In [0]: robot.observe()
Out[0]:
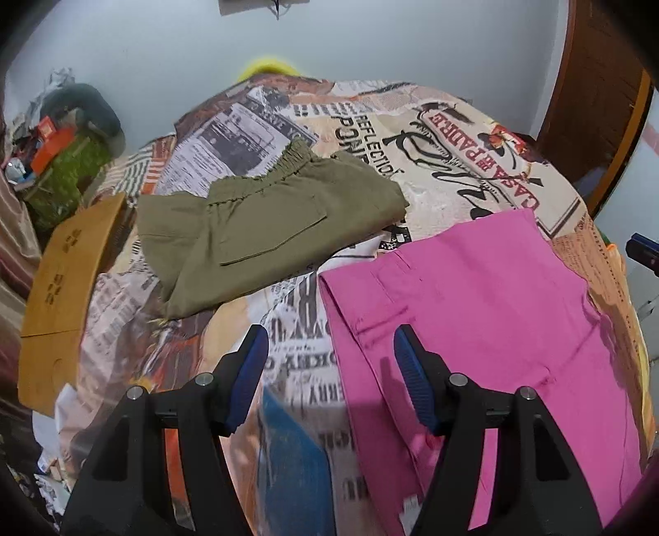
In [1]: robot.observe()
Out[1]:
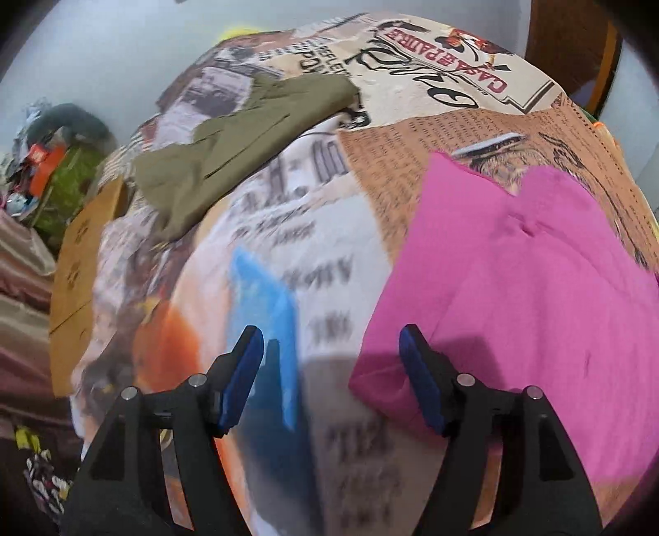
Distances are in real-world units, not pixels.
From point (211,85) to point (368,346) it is 55.2 cm.
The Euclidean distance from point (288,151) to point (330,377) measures 19.7 cm.
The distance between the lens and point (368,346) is 12.0 cm.
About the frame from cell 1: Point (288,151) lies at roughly 22.0 cm from the camera.
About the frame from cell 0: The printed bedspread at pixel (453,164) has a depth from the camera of 34.1 cm.
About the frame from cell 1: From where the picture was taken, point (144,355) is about 17.9 cm away.
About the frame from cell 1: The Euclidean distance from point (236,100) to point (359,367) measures 48.2 cm.
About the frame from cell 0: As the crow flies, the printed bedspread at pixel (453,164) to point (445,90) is 139.2 cm.
